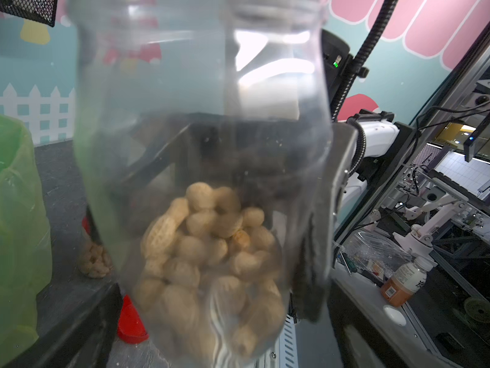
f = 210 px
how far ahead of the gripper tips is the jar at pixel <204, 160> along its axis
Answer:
0.009 meters.
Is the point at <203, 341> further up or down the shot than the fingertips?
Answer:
Down.
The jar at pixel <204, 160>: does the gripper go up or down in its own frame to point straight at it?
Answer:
Up.
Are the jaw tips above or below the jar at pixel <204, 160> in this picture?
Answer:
Below.
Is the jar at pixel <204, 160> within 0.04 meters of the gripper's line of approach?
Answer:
No.
